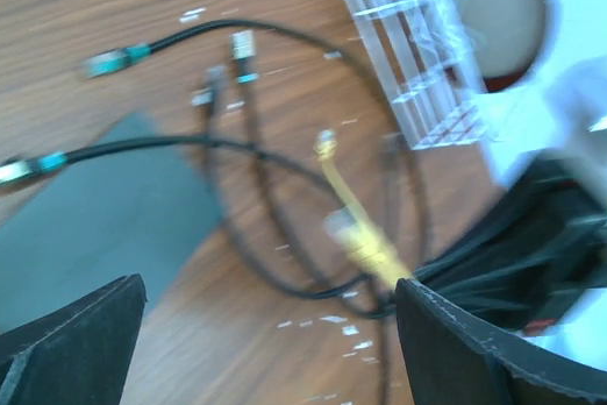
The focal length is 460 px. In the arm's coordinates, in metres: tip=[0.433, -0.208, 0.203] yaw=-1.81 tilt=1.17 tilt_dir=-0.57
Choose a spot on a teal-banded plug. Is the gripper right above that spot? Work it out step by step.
Teal-banded plug: at (113, 61)
Going straight down, the gripper lands at: (94, 296)
Gap right in the image: about -0.004 m
Gap up in the image: about 0.165 m
Image right, in the arm's axes = (cos(yaw), sin(yaw)) = (cos(-1.81), sin(-1.81)) = (-0.237, -0.972)
Image up, in the arm's axes = (-sin(yaw), cos(yaw)) = (0.972, -0.237)
Move = gap right * image right + gap up * image up = -0.004 * (-0.237, -0.972) + 0.165 * (0.972, -0.237) = (0.161, -0.035) m
Goal = tip + move = (0.433, -0.208) + (0.161, -0.035) = (0.594, -0.243) m
Distance to move = sqrt(0.161^2 + (-0.035)^2) = 0.165 m
Lined up (within 0.02 m)? 0.165 >= 0.02, so no
